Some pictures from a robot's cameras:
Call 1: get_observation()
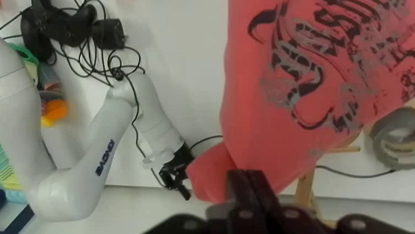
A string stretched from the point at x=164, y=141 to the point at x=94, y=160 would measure 27 cm.
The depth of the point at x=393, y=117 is 75 cm.
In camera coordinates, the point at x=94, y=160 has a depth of 70 cm.
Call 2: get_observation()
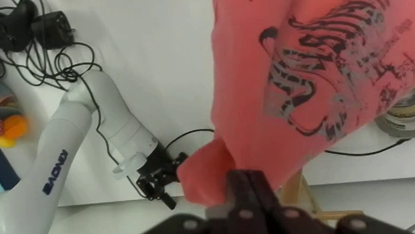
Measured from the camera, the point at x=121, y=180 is 97 cm away.
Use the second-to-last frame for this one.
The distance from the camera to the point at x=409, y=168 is 77 cm.
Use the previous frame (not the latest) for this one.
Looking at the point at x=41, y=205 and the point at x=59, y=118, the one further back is the point at x=59, y=118.
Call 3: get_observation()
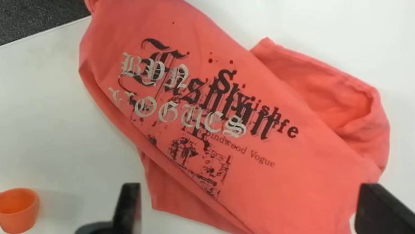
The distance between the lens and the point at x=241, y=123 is 45 cm.
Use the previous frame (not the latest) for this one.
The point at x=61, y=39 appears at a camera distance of 76 cm.
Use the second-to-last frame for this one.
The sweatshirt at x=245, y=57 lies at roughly 18 cm from the camera.
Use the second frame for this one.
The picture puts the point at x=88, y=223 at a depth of 100 cm.
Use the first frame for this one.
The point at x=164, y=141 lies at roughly 95 cm from the camera.
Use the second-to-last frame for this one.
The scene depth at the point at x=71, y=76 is 81 cm.
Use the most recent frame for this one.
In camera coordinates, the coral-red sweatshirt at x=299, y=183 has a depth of 47 cm.
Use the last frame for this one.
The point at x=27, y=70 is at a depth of 49 cm.
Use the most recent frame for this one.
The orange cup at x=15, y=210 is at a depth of 51 cm.
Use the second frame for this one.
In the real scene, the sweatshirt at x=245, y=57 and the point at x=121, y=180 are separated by 85 cm, point to point.
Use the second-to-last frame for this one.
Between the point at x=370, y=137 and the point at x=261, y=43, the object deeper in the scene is the point at x=370, y=137.
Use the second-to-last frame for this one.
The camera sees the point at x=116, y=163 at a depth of 94 cm.
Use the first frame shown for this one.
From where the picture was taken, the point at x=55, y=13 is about 86 cm away.
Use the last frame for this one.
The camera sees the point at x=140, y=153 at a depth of 49 cm.
